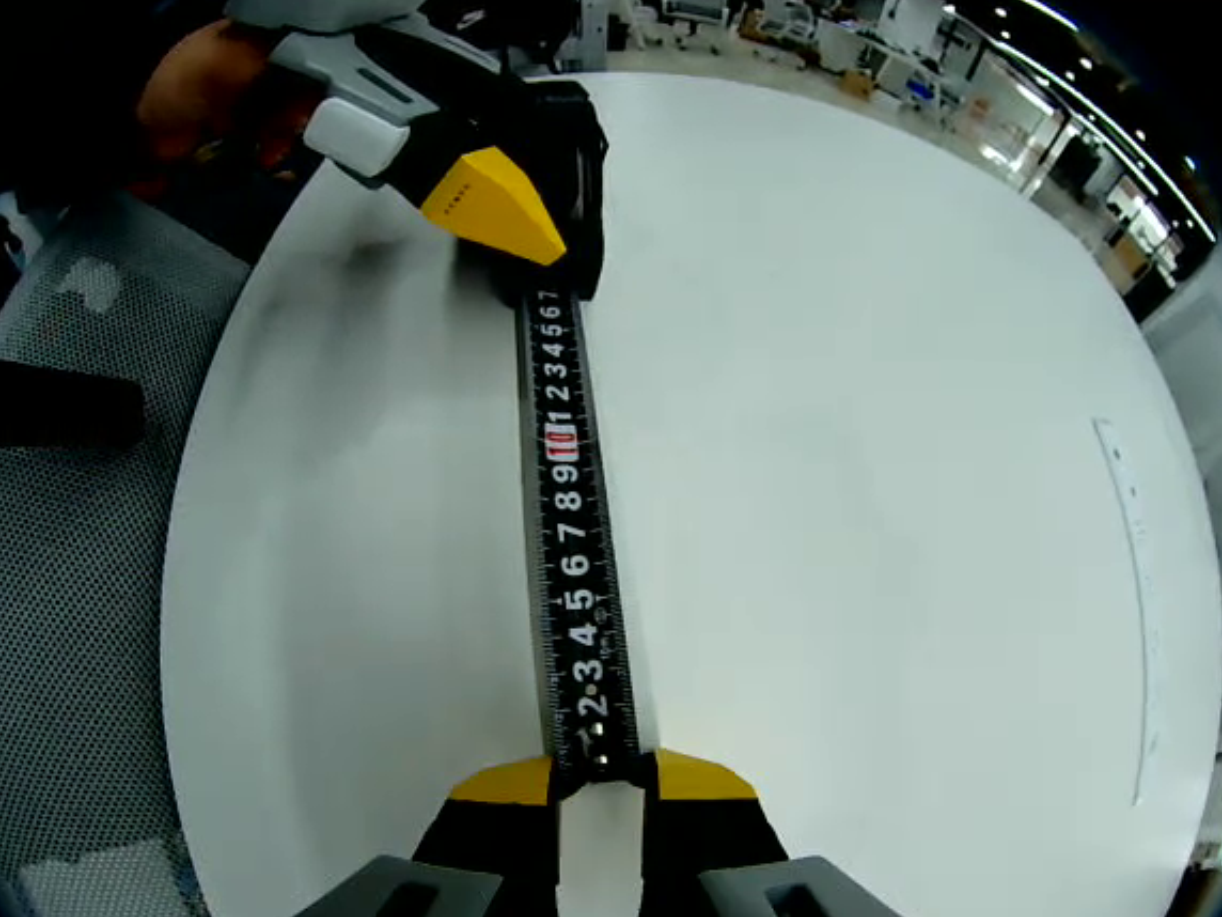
The estimated width of the black tape measure located at (577, 599) is 2.2 cm.
The black tape measure located at (577, 599) sits 11.9 cm from the camera.
